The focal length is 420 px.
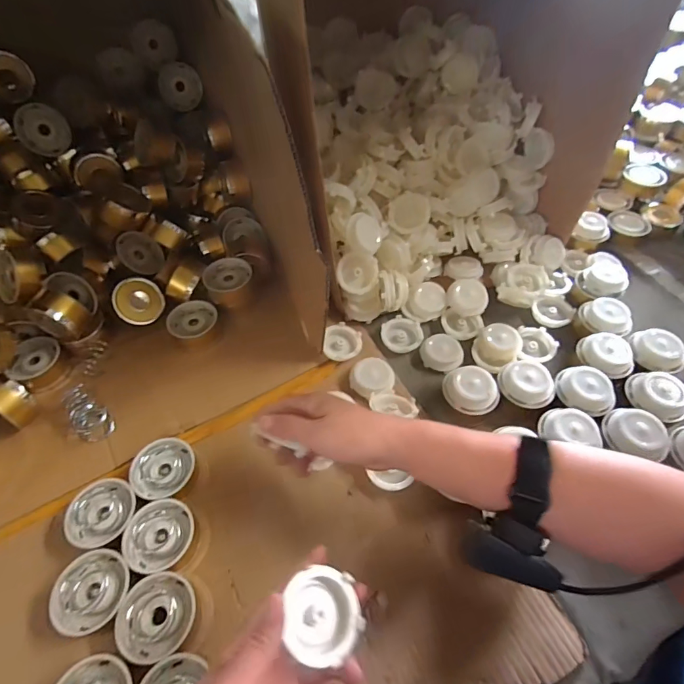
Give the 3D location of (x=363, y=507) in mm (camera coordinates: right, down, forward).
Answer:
(24, 179, 451)

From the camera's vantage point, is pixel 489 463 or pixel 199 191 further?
pixel 199 191

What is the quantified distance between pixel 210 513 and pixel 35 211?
1.527 ft

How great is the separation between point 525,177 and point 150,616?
708 millimetres

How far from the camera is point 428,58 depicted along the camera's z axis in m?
0.621

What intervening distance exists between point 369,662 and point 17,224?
0.663 meters

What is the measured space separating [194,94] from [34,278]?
38.7 centimetres

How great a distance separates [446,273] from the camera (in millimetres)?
640

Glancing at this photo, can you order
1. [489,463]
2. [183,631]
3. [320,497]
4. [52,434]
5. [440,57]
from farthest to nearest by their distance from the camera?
[440,57] → [52,434] → [320,497] → [183,631] → [489,463]

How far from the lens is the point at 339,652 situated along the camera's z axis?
0.279 meters

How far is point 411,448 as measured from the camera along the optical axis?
0.330 metres

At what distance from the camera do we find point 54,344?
0.550 metres

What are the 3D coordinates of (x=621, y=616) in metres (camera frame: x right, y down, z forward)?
(0.260, 0.255, 0.387)

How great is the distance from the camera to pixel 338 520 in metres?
0.443

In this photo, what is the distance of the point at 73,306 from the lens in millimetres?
520

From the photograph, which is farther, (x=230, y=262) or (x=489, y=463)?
(x=230, y=262)

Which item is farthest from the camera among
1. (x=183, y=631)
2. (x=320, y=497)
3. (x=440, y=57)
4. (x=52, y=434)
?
(x=440, y=57)

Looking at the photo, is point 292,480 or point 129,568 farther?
point 292,480

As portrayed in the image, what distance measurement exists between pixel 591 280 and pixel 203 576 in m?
0.612

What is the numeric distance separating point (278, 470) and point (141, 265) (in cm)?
35.5

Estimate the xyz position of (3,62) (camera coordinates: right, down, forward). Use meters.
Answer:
(-0.482, -0.398, 0.592)

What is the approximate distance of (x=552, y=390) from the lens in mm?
494

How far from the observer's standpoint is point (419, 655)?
372 mm
